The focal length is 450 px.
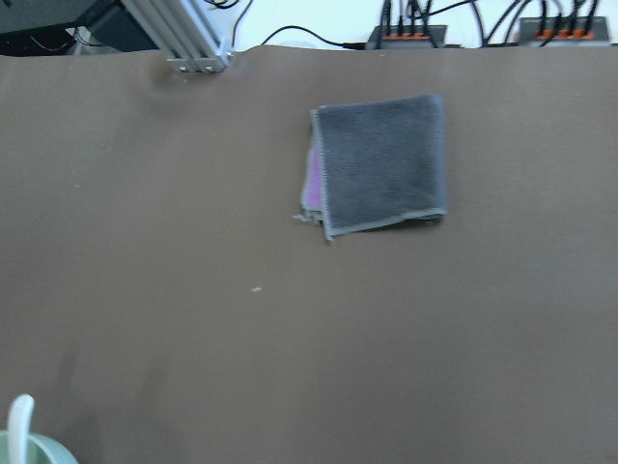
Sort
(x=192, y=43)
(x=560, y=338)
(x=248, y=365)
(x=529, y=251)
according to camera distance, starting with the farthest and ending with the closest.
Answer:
(x=192, y=43) > (x=248, y=365) > (x=529, y=251) > (x=560, y=338)

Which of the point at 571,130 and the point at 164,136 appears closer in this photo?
the point at 571,130

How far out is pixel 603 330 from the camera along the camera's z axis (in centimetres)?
33.4

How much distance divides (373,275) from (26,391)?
361 mm

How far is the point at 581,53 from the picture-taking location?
0.403 metres

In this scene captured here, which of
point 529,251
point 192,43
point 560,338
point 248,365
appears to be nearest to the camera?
point 560,338

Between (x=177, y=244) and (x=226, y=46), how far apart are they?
0.743 ft

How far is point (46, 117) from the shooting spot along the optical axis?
1.810 feet

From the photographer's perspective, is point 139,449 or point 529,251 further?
point 139,449

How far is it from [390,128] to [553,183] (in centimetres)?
14.8

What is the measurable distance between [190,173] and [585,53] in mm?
394

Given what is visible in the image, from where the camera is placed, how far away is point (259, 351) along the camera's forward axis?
394 mm

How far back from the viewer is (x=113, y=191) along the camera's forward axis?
490 millimetres

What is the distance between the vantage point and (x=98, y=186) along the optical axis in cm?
49.8

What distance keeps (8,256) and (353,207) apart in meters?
0.393

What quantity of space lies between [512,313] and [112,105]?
1.581 ft

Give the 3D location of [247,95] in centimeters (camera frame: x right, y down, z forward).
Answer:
(-6.8, -14.6, 48.3)

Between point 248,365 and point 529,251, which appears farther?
point 248,365

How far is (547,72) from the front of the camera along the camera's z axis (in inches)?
15.96

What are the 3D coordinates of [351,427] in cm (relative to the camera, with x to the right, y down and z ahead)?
(3.3, 15.8, 35.7)

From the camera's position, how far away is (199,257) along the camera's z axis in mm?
438

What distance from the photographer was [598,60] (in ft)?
1.303

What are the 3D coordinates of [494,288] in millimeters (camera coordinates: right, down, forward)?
(149, 47, 361)
